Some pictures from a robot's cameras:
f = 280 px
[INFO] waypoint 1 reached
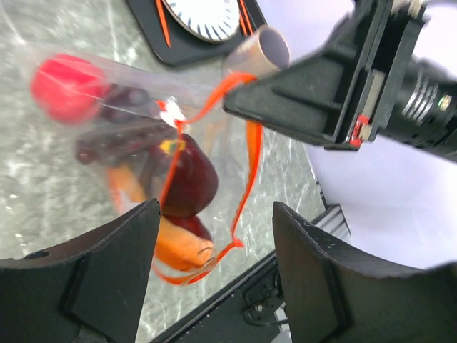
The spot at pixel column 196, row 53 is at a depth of 55.0 cm.
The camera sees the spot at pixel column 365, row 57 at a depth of 17.9 cm.
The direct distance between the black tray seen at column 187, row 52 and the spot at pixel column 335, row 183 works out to 48.9 cm.
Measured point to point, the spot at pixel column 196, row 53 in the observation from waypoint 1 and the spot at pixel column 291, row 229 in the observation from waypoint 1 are 51.9 cm apart.
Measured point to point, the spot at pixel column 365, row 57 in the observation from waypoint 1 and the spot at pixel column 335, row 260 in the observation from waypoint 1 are 15.7 cm apart.
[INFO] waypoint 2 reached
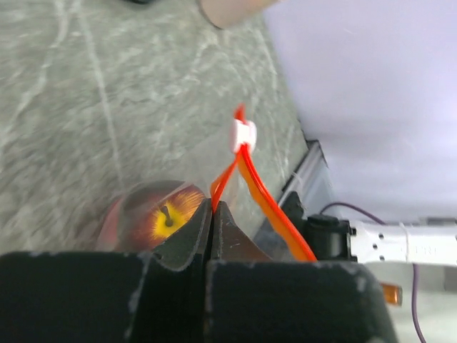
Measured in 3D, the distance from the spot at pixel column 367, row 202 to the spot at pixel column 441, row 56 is 40.7 cm.
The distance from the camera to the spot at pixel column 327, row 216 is 50.5 cm.
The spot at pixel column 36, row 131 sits 26.7 cm from the camera.
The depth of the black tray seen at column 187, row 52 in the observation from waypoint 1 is 53.7 cm.
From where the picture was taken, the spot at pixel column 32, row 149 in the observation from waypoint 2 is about 26.4 cm away.
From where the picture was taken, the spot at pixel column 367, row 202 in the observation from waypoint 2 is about 78.6 cm away.
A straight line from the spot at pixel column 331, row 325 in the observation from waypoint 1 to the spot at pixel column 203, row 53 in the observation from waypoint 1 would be 56.9 cm long.
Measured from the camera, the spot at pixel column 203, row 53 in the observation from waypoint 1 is 56.0 cm away.
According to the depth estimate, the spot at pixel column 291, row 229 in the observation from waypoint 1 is 10.7 cm from the camera.
